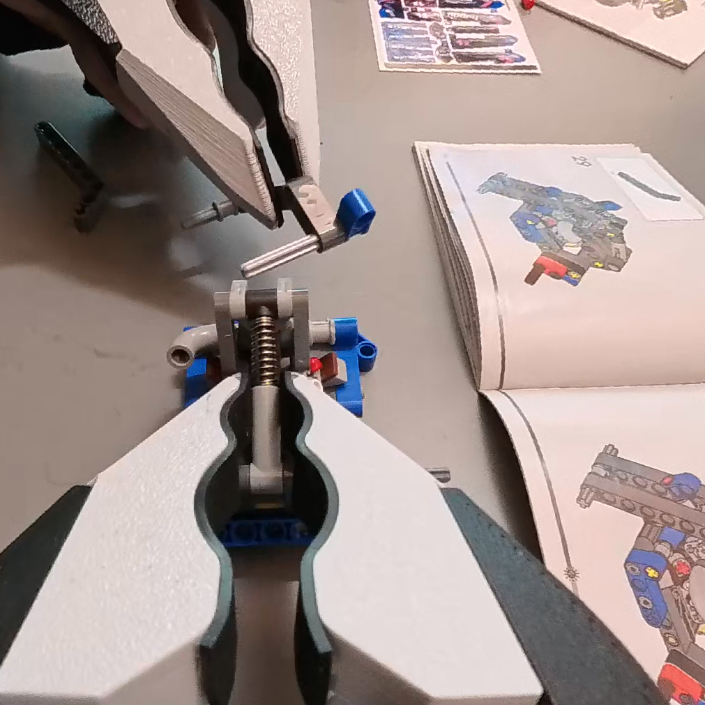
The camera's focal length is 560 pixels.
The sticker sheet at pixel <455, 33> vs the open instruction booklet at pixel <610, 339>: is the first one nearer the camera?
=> No.
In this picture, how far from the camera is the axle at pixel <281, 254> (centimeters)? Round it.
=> 16 cm.
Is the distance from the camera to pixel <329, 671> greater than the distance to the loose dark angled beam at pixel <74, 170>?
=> No.
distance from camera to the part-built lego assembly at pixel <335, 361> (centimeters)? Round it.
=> 18 cm.
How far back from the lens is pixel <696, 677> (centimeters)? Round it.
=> 16 cm.
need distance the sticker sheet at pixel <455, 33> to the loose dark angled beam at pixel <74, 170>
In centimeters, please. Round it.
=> 23 cm.
